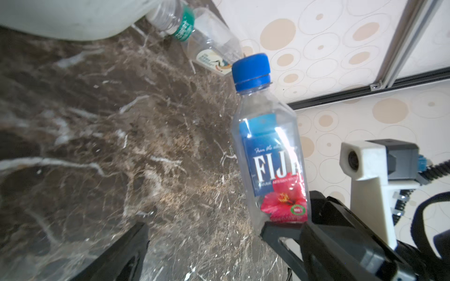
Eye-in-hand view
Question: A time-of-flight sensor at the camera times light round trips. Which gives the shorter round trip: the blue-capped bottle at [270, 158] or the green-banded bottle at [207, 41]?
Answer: the blue-capped bottle

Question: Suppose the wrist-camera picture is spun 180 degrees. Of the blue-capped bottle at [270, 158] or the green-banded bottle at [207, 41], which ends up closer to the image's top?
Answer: the blue-capped bottle

